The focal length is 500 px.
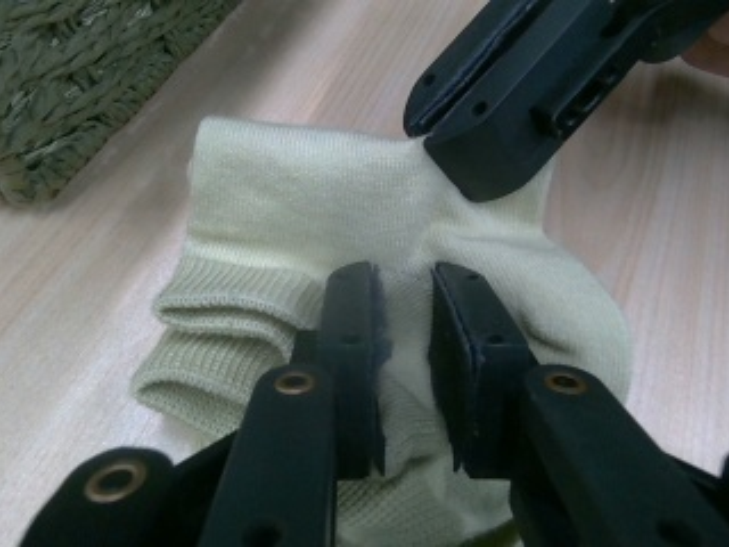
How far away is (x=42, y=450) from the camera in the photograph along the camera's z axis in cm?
9.4

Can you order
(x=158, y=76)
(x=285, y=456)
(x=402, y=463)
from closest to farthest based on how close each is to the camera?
(x=285, y=456)
(x=402, y=463)
(x=158, y=76)

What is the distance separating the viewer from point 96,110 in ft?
0.384

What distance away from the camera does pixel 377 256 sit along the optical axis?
0.304ft

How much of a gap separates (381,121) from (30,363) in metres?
0.110

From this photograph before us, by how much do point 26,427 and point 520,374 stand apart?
0.093 metres

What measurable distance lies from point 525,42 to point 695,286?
0.099 meters

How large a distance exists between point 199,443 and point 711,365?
0.131 metres

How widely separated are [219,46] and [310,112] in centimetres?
3.7

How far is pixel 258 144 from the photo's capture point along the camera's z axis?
86 mm

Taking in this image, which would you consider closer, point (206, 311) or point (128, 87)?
point (206, 311)

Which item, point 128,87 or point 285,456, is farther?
point 128,87

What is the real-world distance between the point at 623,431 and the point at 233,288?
0.199 feet

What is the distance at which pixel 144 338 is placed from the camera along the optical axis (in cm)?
10.7

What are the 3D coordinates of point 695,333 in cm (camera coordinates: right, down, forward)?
(9.1, 1.7, 13.7)

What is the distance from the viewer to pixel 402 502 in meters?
0.079

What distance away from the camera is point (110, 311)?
10.8 cm

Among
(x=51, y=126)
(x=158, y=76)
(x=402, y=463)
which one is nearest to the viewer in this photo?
(x=402, y=463)

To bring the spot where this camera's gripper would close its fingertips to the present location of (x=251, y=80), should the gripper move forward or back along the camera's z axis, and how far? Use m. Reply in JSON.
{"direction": "forward", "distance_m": 0.033}

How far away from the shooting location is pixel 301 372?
2.57 inches

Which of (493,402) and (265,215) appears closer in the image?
(493,402)

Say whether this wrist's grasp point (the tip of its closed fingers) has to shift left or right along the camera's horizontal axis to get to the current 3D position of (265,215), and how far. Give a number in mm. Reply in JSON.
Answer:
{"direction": "left", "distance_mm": 26}

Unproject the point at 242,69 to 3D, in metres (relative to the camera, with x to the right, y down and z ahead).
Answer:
(-0.037, -0.062, 0.149)

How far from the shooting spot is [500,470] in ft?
0.235

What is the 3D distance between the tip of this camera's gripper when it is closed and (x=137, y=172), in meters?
0.075

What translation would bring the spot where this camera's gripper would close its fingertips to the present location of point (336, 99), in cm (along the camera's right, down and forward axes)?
(-1.6, -6.1, 3.7)

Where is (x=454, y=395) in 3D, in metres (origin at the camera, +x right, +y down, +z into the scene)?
(0.014, 0.019, 0.076)
